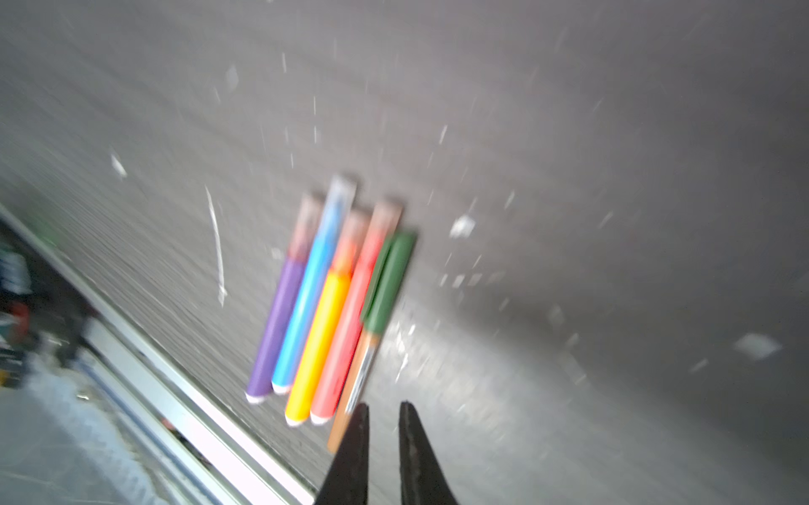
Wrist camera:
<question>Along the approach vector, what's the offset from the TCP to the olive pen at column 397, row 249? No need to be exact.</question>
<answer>0.08 metres</answer>
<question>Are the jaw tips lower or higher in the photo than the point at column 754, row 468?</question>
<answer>higher</answer>
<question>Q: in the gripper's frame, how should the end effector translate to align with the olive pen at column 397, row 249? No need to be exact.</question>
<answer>right: 0.00 metres, up: 0.02 metres</answer>
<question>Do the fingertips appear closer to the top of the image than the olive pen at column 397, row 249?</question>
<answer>no</answer>
